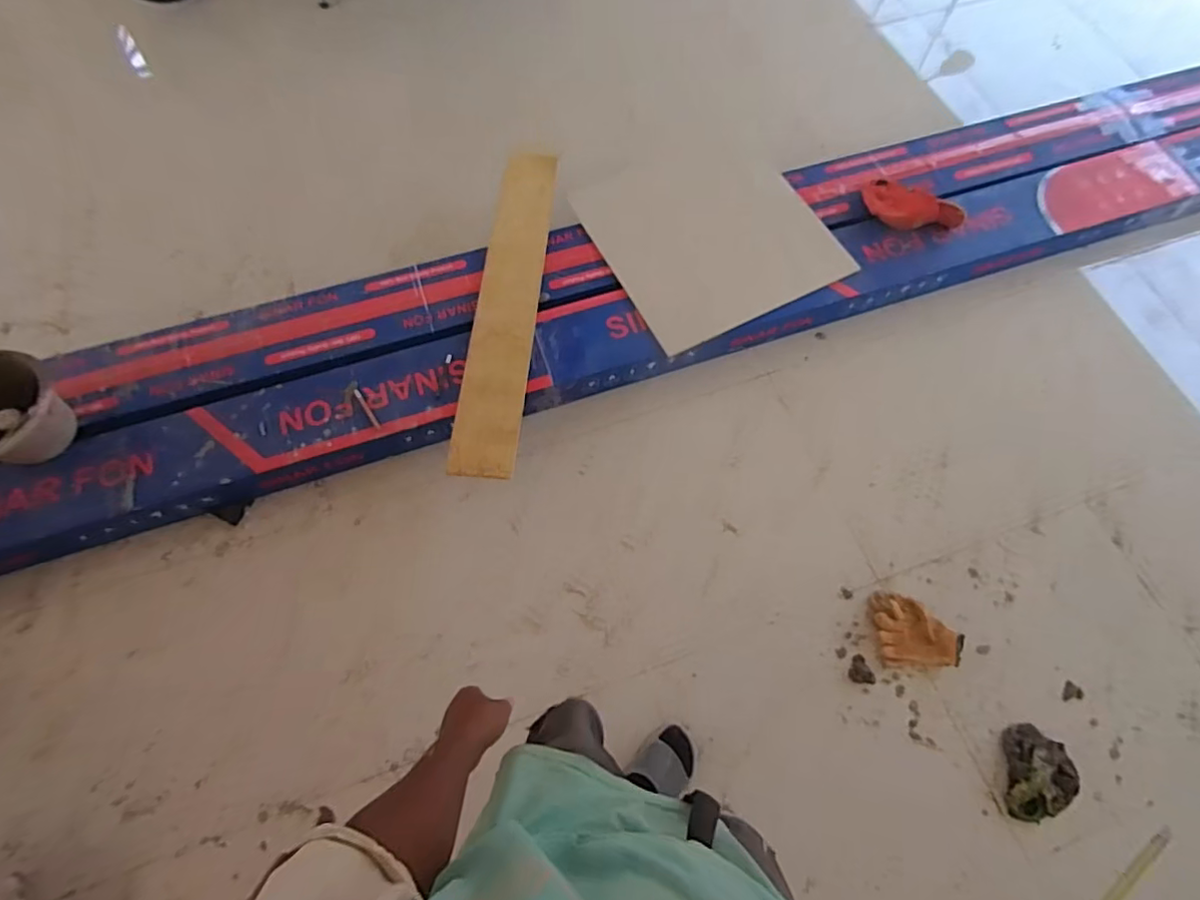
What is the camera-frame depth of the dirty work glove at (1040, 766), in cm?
125.1
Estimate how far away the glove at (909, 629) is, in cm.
136.9
